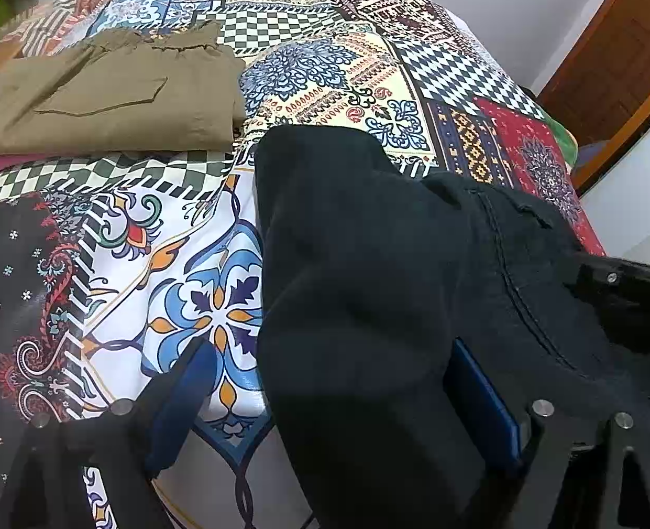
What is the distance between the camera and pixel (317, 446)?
8.4 cm.
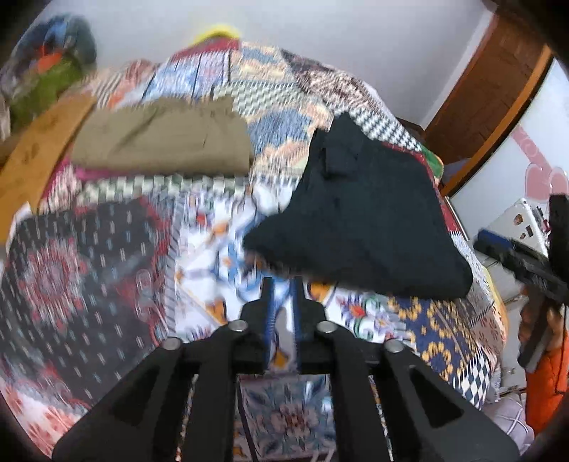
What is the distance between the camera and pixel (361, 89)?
50.7 cm.
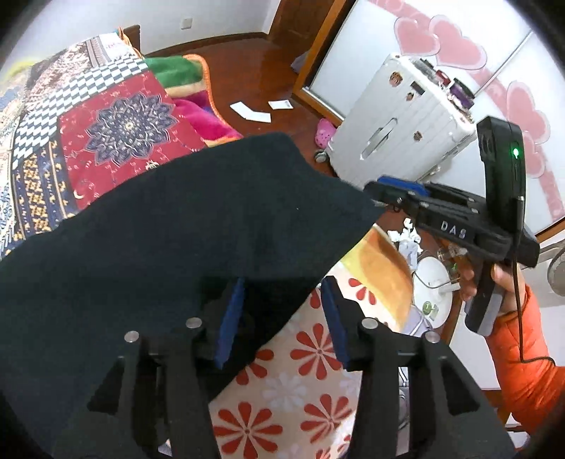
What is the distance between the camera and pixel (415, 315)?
25.3 cm.
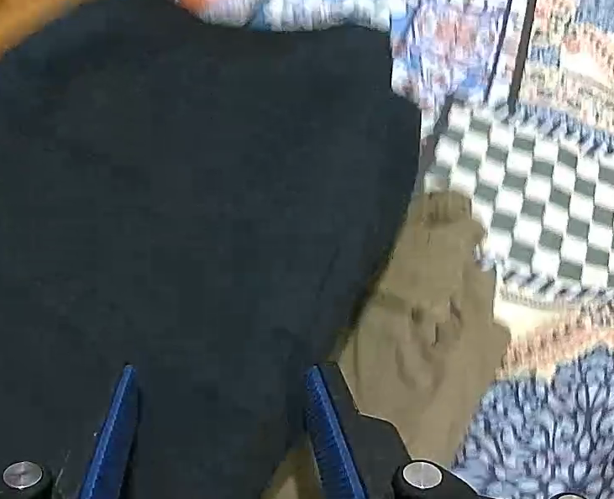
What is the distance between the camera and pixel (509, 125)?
31.6 cm.
